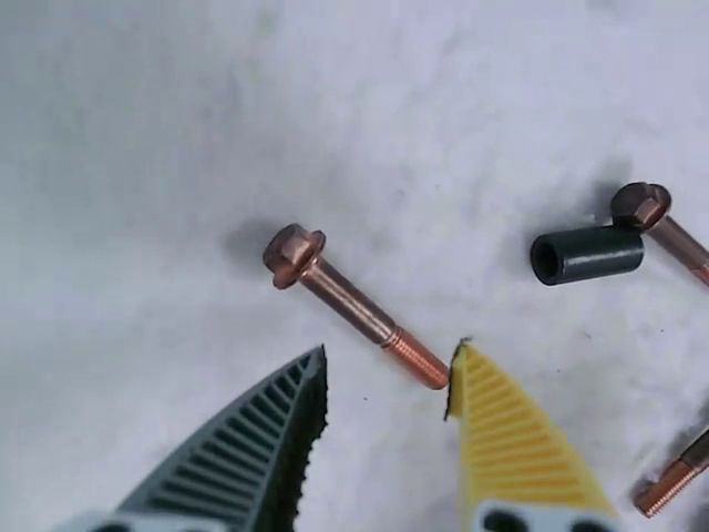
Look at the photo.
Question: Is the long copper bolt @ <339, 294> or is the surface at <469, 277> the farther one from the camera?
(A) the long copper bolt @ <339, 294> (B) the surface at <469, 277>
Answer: (B)

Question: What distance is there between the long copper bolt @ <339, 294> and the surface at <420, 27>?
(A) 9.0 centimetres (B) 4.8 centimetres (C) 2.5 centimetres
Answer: (A)

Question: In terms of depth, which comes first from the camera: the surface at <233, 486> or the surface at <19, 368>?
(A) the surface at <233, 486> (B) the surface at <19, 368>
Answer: (A)

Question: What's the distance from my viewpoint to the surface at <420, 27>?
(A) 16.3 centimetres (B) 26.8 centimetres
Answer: (A)

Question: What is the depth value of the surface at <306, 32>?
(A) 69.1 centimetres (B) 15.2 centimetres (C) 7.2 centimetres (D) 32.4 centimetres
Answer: (B)

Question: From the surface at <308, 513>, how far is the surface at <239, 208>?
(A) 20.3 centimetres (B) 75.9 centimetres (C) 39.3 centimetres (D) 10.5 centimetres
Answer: (D)

